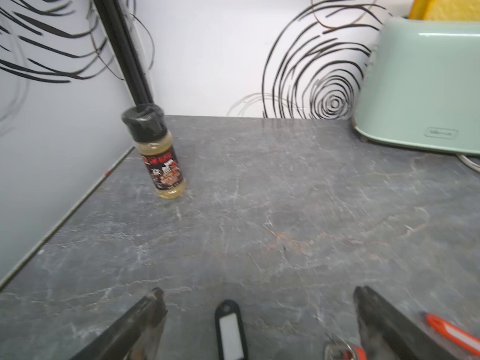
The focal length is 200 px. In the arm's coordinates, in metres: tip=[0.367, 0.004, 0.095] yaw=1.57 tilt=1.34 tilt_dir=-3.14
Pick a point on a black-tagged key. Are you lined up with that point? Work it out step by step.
Black-tagged key: pixel (230, 330)
Going straight down, the gripper lands at: (260, 350)
Error right in the picture ≈ -0.024 m
Error up in the picture ≈ 0.012 m
Picture right, in the arm's axes = (cos(yaw), sin(yaw)) = (cos(1.57), sin(1.57)) = (0.001, 1.000)
Picture up, in the arm's axes = (-sin(yaw), cos(yaw)) = (-1.000, 0.001)
Move = error right × picture right + error up × picture up = -0.024 × (0.001, 1.000) + 0.012 × (-1.000, 0.001) = (-0.012, -0.024) m
Target = tip + move = (0.367, 0.004) + (-0.012, -0.024) = (0.355, -0.020) m
Distance to move = √((-0.012)² + (-0.024)²) = 0.027 m
Lined up (within 0.02 m)? 0.027 ≥ 0.02, so no
